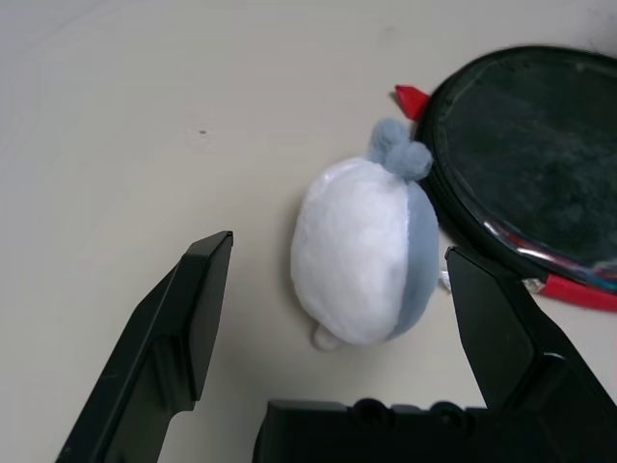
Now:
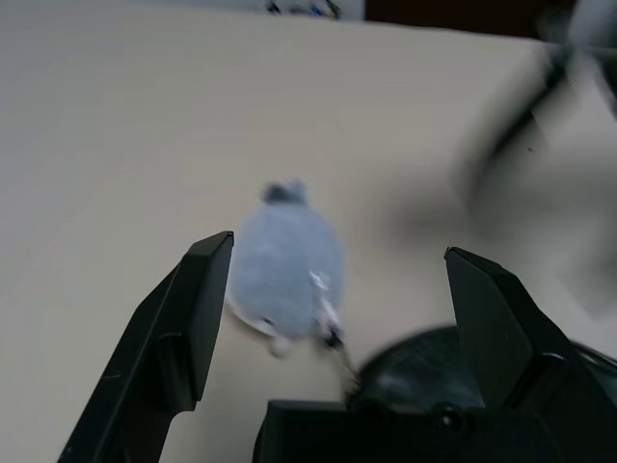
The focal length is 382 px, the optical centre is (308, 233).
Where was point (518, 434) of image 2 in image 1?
on the gripper
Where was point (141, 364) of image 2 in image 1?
on the gripper
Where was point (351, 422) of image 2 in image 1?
on the gripper
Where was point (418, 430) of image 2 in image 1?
on the gripper
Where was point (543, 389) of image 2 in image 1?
on the gripper
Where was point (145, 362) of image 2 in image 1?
on the gripper
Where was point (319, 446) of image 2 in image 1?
on the gripper
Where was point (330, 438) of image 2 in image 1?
on the gripper
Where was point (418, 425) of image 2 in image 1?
on the gripper
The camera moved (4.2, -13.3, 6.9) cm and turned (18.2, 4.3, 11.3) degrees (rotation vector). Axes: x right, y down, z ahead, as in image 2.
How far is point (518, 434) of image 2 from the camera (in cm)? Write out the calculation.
Same point in image 1: it moves with the camera, so can't triangulate
Estimated depth ≈ 5.9 cm
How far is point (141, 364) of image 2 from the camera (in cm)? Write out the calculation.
Same point in image 1: it moves with the camera, so can't triangulate
Estimated depth ≈ 7.1 cm
